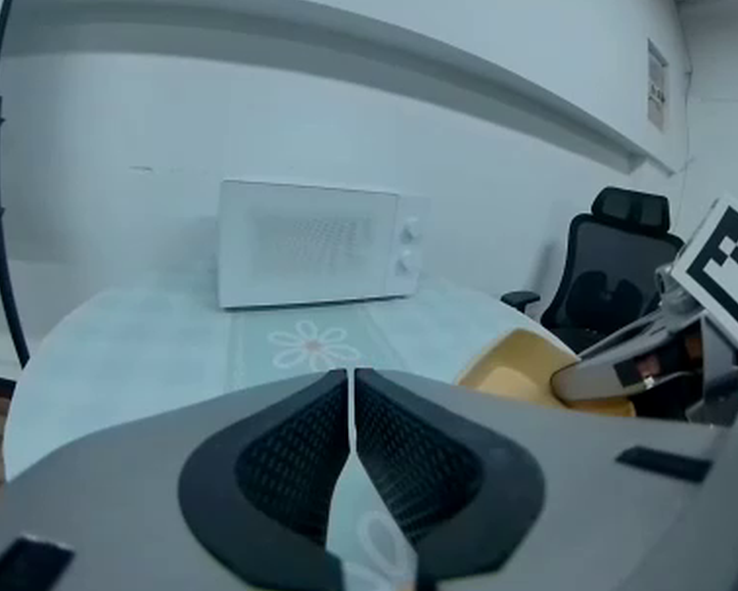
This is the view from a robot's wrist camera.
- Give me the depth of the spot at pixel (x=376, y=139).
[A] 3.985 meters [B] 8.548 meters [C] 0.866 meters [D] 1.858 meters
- [C] 0.866 meters
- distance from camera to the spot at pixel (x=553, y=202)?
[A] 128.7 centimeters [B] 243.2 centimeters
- [A] 128.7 centimeters
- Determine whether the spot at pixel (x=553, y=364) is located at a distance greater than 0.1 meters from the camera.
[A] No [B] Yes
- [B] Yes
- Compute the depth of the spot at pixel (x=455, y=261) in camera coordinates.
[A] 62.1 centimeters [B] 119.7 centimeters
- [B] 119.7 centimeters
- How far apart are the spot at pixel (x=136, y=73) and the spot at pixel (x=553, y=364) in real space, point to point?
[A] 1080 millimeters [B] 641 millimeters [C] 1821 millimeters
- [A] 1080 millimeters
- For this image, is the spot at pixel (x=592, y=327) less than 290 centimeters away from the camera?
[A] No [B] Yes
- [B] Yes
